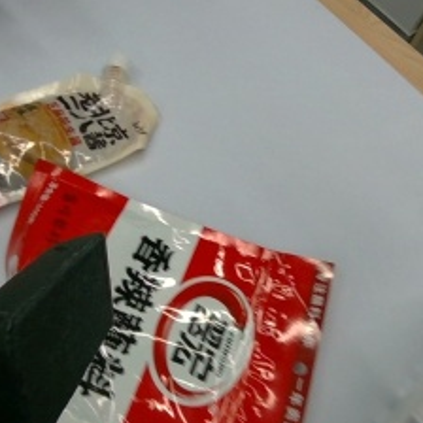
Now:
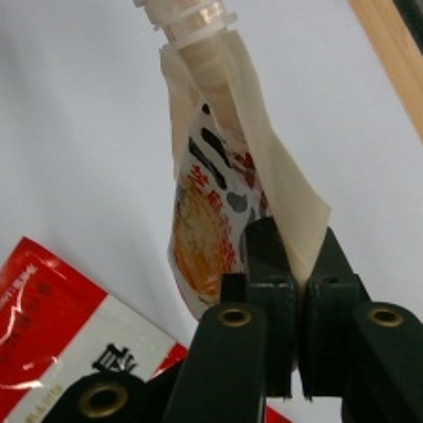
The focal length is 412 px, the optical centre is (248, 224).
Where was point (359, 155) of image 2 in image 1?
[314, 59]
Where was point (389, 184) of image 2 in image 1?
[348, 75]
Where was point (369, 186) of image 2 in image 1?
[330, 80]
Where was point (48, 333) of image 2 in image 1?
[84, 231]
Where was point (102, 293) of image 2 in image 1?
[124, 198]
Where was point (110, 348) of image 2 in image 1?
[145, 240]
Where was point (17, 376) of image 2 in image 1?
hidden
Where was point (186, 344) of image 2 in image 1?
[213, 227]
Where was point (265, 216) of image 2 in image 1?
moved
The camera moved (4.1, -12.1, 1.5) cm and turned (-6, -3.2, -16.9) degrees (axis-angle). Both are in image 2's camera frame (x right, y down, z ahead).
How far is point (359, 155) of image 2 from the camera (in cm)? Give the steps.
In image 1: (314, 59)
Lens distortion: small
Corrected for the turn = (314, 59) rotated by (6, 3.2, 16.9) degrees = (396, 36)
Shift in y = 36 - 155 = -119 px
Pixels from centre = 36 - 224 = -188 px
Depth = (focal length * move down - pixels from centre * move ahead) / shift = (412 * (-12.1) - (-188) * 1.5) / (-119) = (-4985.2 - (-282)) / (-119) = -4703.2 / (-119) = 39.5 cm
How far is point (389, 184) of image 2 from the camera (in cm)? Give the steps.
In image 1: (348, 75)
Lens distortion: small
Corrected for the turn = (348, 75) rotated by (6, 3.2, 16.9) degrees = (425, 63)
Shift in y = 63 - 184 = -121 px
Pixels from centre = 63 - 224 = -161 px
Depth = (focal length * move down - pixels from centre * move ahead) / shift = (412 * (-12.1) - (-161) * 1.5) / (-121) = (-4985.2 - (-241.5)) / (-121) = -4743.7 / (-121) = 39.2 cm
